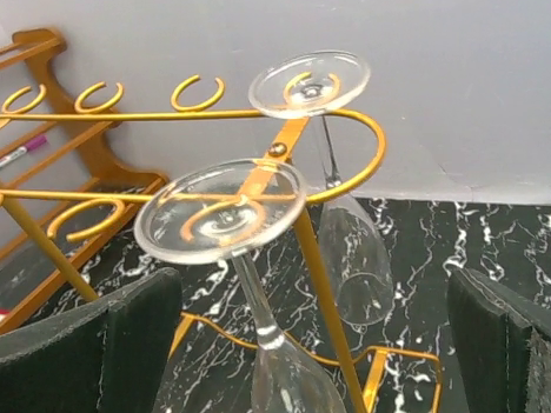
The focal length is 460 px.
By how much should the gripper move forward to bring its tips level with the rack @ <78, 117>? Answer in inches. I'd say 7 in.
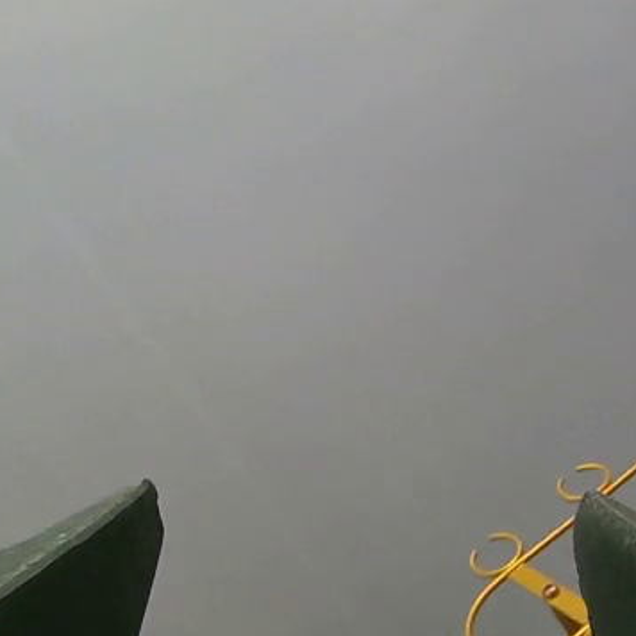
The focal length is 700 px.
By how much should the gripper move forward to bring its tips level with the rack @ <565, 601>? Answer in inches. I'd say 3 in.
